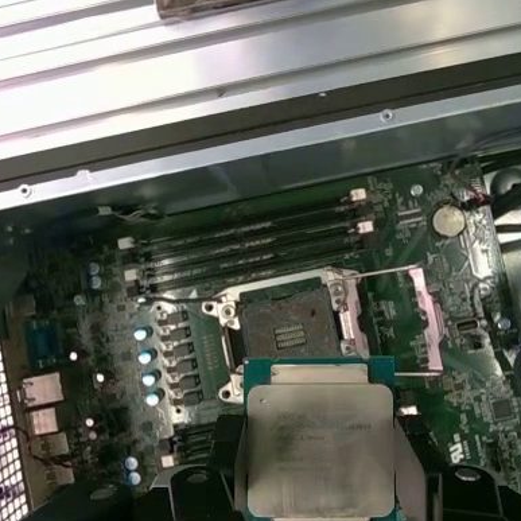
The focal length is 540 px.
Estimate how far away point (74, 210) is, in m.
0.287
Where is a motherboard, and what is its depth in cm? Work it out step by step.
Pixel: (140, 319)
Endpoints: (22, 389), (513, 323)
Apparent size = √((513 − 22)² + (389 − 323)²) = 495 px
Real size ≈ 30.1 cm
Depth = focal length × real size ÷ apparent size = 540 × 30.1 ÷ 495 = 32.8 cm
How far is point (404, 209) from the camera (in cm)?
34.4
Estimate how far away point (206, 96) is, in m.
0.380
